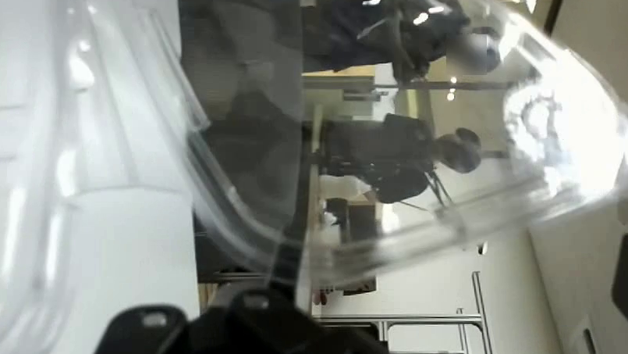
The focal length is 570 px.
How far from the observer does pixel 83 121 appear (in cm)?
32.3

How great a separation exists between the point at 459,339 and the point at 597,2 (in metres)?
2.476

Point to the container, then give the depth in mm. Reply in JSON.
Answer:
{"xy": [48, 268], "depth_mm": 284}

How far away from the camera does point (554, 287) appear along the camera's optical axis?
4583mm

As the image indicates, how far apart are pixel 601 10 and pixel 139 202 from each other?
4.067 meters

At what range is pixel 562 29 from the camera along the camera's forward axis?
434.0 centimetres

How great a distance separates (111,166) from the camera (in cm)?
36.3

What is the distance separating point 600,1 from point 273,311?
4.308 meters

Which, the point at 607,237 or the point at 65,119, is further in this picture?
the point at 607,237

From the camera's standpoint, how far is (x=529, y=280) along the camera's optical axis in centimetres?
478.4

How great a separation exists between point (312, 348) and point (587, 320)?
14.732 ft

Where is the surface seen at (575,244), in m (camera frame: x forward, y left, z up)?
(4.182, -1.976, -0.514)

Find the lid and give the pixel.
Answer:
(396, 97)

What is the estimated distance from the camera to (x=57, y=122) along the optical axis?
0.968 ft

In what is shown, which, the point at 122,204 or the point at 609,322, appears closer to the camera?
the point at 122,204

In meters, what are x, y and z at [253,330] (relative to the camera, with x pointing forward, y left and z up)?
(0.106, 0.011, -0.028)

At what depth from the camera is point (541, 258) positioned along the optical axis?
4838 mm

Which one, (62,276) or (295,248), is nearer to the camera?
(295,248)

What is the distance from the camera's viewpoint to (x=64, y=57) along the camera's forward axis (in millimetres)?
303
